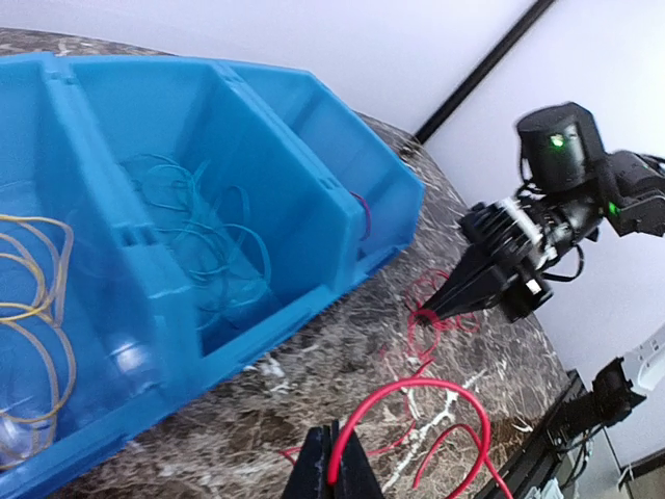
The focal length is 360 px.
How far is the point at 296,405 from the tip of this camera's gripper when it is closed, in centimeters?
17.9

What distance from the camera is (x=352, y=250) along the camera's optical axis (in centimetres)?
26.6

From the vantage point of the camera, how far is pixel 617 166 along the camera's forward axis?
0.784 ft

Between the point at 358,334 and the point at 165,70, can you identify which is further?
the point at 358,334

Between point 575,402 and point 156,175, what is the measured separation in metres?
0.669

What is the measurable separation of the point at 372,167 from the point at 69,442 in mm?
366

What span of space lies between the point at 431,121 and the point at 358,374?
812mm

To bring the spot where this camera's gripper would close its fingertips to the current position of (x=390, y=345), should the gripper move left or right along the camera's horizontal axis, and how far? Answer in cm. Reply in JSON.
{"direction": "right", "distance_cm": 6.6}

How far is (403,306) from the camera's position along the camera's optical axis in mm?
409

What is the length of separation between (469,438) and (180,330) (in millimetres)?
337

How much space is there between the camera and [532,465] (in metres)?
0.357

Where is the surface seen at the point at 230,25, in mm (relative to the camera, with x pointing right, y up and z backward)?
(-161, 385, -512)

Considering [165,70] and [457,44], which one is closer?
[165,70]

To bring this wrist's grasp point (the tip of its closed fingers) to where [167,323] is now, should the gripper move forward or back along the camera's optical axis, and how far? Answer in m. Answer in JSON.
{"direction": "forward", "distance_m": 0.045}

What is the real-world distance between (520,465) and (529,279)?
11.34 inches

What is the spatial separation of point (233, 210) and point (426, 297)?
273mm

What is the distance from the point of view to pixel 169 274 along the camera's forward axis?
141mm

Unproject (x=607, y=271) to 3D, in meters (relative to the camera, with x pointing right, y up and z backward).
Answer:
(0.596, -0.044, -0.585)

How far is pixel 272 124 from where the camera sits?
0.266m

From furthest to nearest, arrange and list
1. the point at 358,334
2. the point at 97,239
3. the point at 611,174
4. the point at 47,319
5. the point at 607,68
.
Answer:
the point at 607,68 > the point at 358,334 > the point at 611,174 > the point at 47,319 > the point at 97,239

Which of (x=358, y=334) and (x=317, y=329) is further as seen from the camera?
(x=358, y=334)

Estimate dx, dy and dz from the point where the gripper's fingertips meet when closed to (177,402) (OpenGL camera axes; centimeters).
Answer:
(-7.6, -2.1, -6.4)

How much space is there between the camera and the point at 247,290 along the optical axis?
29.6 centimetres

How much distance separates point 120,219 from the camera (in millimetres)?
138

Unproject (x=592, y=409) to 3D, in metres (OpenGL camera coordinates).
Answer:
(0.417, -0.245, -0.406)

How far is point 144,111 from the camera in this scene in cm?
27.0

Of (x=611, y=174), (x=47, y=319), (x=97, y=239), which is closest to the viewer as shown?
(x=97, y=239)
